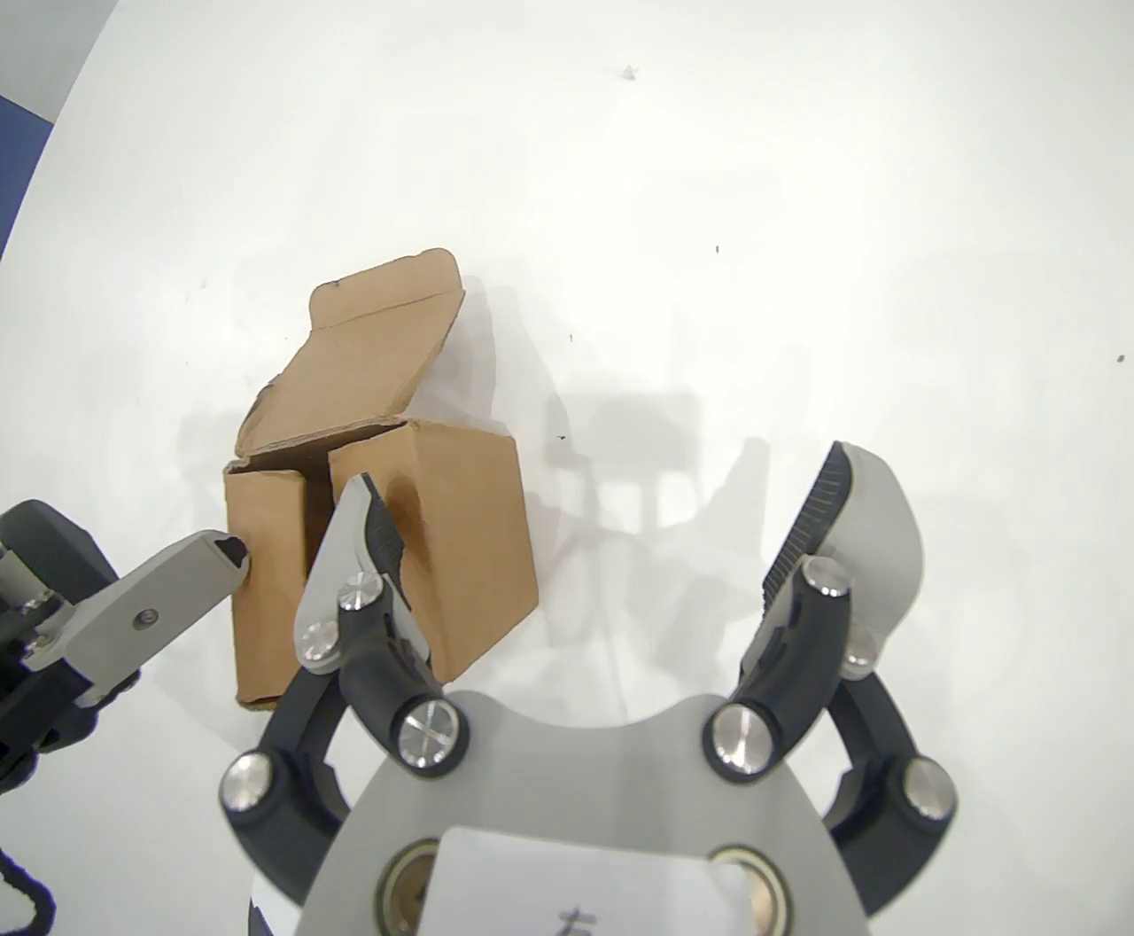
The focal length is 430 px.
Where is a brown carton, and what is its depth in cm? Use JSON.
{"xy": [329, 420], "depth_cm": 14.1}
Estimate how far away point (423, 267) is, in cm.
18.0
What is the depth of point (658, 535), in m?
0.186
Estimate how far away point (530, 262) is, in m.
0.208
